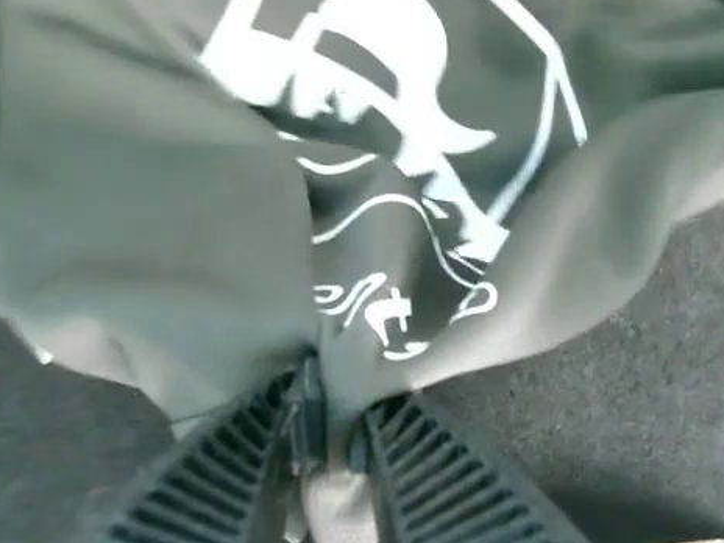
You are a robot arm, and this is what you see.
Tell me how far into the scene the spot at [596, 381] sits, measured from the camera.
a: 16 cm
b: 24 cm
b: 24 cm
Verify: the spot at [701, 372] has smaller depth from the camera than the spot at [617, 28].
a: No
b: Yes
a: No
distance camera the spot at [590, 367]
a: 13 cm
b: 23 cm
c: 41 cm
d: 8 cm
b: 23 cm
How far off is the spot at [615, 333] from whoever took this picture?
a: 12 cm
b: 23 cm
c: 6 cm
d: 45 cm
b: 23 cm
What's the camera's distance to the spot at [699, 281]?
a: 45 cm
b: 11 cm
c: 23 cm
c: 23 cm
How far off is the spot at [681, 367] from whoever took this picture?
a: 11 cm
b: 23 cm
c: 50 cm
b: 23 cm
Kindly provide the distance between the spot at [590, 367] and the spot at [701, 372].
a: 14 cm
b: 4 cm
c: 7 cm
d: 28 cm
b: 4 cm
